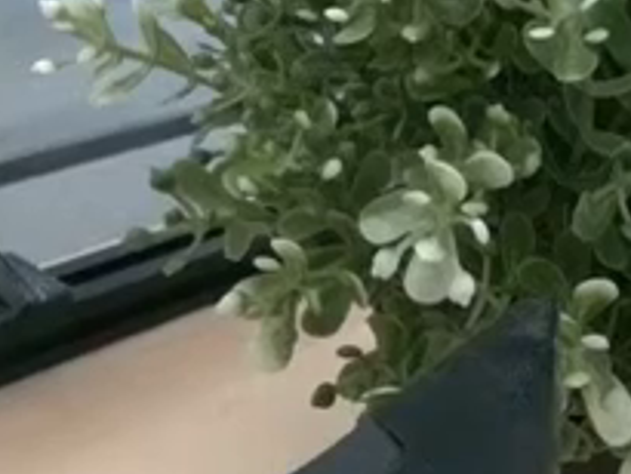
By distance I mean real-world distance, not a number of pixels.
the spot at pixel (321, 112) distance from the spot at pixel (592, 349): 5.6 cm
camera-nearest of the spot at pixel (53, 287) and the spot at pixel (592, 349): The spot at pixel (592, 349)
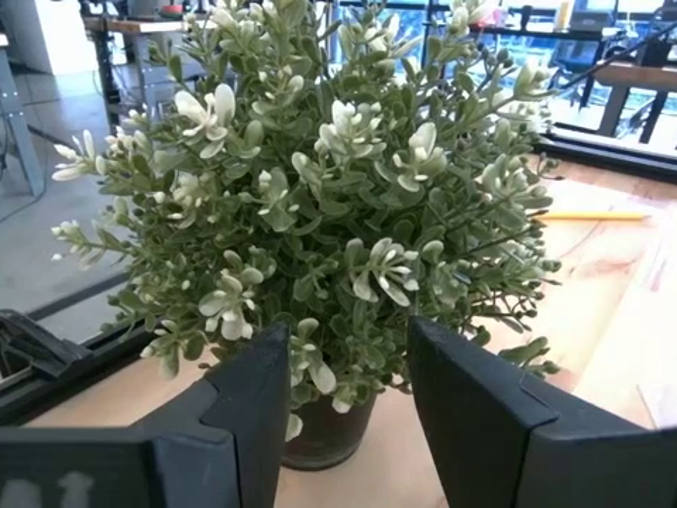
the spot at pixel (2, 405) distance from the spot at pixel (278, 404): 25.6 cm
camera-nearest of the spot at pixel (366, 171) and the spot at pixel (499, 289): The spot at pixel (366, 171)
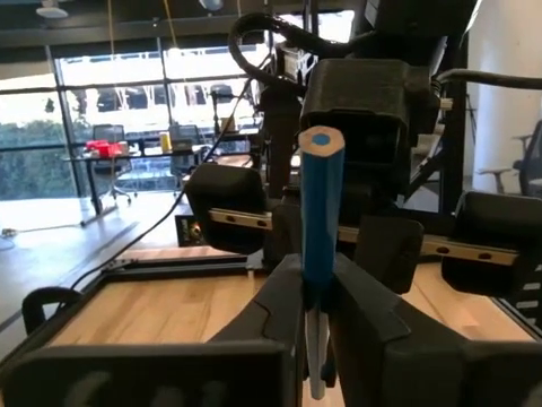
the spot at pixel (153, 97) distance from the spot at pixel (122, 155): 73.9 cm
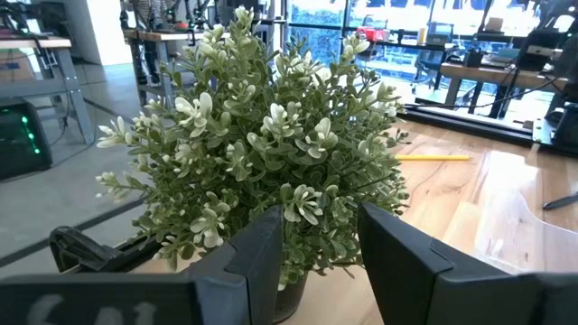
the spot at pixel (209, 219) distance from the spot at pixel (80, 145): 277.9 cm
